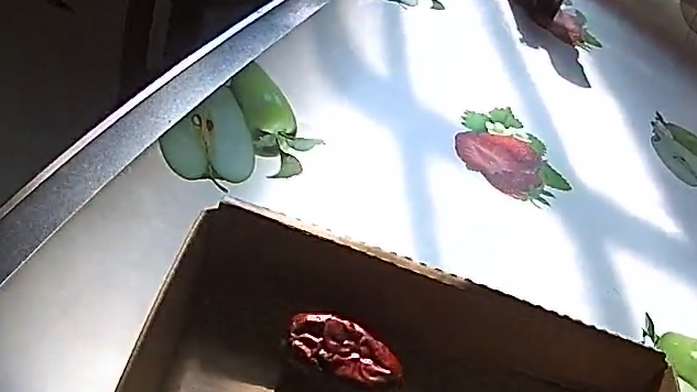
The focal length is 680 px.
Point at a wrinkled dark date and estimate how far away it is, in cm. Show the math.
Location: (331, 345)
Edges: (288, 330), (401, 370)
Span in the image = sqrt((401 - 288)^2 + (370 - 330)^2) = 120 px
Physical span: about 4.3 cm
Distance from the camera = focal length * physical span / span in the image = 680 * 4.3 / 120 = 24.4 cm
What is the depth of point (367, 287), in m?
0.26
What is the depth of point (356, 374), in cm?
23.8
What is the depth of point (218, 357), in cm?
24.4
